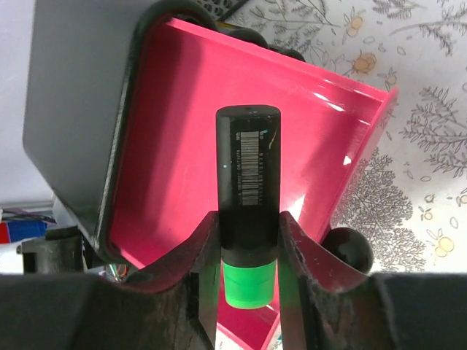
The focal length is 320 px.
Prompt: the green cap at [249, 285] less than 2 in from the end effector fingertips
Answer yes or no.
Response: yes

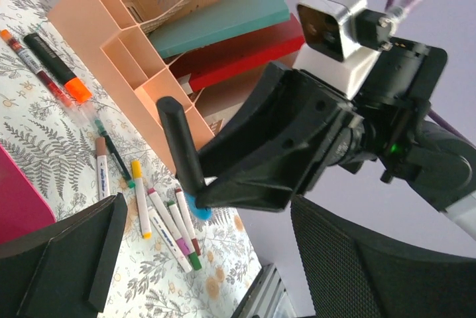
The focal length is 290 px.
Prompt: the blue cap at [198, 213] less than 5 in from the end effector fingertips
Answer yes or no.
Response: yes

